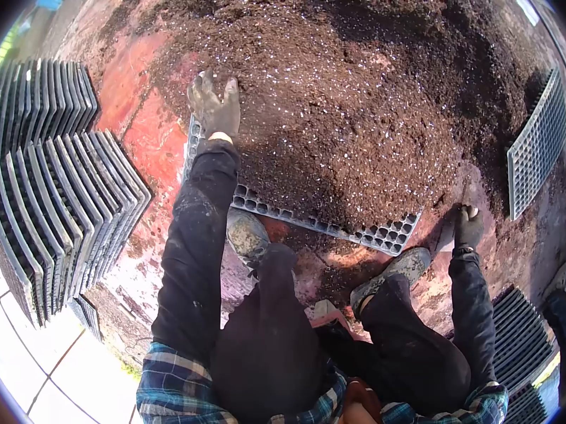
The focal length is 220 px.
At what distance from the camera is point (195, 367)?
153 millimetres

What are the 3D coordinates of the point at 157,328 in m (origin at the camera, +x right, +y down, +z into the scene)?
(-0.139, 0.128, 0.185)

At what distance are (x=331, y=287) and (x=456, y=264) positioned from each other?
1.074 feet

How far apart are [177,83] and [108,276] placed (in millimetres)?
891

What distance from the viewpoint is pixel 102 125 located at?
1.613 ft

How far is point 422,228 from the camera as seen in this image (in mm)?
449

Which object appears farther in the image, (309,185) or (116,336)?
(116,336)

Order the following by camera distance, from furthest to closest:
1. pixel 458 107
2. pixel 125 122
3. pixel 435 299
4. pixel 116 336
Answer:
pixel 116 336, pixel 435 299, pixel 125 122, pixel 458 107

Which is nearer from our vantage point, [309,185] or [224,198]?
[224,198]

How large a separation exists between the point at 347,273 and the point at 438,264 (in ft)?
0.88

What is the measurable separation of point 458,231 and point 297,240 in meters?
0.38

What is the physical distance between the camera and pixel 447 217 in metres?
0.42

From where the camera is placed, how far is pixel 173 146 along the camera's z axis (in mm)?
476

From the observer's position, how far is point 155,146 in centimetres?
48.3

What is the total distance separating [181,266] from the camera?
236 mm

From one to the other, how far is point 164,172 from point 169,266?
35.7cm

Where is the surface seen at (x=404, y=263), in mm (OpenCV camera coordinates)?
(286, 121, 447)

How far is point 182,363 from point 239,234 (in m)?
0.34

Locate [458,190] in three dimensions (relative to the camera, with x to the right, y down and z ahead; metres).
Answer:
(0.417, -0.052, 0.393)

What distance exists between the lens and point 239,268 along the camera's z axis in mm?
579

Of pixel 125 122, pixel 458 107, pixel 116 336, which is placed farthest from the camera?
pixel 116 336

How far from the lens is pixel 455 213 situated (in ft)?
1.36

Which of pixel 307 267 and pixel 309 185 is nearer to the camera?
pixel 309 185
